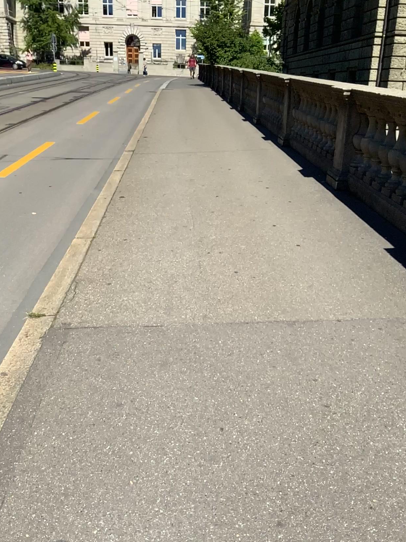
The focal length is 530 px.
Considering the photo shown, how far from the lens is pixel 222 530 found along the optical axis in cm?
161

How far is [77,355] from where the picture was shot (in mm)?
2585

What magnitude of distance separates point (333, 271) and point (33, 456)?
233 centimetres

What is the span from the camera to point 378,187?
4.88m

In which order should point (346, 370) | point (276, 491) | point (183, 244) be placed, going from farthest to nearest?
point (183, 244)
point (346, 370)
point (276, 491)

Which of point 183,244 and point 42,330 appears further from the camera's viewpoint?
point 183,244

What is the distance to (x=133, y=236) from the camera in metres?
4.14

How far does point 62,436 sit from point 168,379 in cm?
54

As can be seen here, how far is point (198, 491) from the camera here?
1762 millimetres

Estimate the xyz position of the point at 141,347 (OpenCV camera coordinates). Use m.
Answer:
(-0.31, 0.39, 2.65)

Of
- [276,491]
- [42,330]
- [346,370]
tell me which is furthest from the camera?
[42,330]

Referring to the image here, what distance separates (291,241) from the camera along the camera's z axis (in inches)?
161

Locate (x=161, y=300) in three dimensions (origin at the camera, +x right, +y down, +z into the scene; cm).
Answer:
(-25, 18, 315)

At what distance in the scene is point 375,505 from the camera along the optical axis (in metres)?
1.70

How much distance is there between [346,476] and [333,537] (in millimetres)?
277

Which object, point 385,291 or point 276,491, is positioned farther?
point 385,291

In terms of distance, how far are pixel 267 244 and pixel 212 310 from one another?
3.83ft

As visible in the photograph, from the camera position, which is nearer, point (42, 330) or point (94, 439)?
point (94, 439)

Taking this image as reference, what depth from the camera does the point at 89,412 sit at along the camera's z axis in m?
2.17

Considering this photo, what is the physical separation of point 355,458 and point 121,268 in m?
2.15

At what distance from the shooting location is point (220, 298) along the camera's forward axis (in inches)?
126

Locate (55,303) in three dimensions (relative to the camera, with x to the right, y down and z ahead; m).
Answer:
(-0.88, 0.19, 3.12)

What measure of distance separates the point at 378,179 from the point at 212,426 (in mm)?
3576
